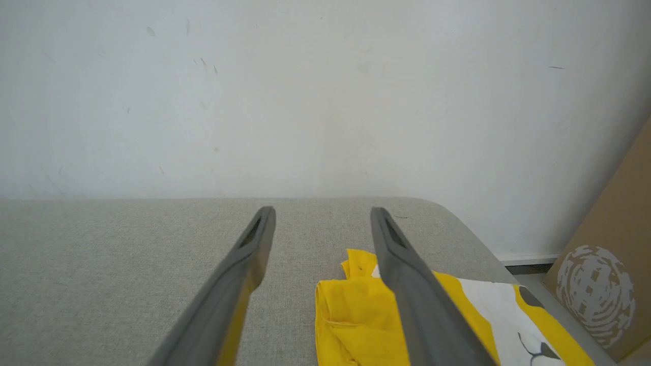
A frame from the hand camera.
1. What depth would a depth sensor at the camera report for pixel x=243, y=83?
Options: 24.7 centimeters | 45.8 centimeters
45.8 centimeters
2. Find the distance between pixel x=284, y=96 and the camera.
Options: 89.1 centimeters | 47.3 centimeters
47.3 centimeters
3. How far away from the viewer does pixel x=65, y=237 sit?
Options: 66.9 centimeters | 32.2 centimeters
32.2 centimeters
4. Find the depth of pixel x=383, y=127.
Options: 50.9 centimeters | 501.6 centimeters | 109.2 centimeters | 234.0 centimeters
50.9 centimeters
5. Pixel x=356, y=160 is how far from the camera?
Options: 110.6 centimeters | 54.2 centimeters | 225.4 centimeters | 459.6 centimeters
54.2 centimeters
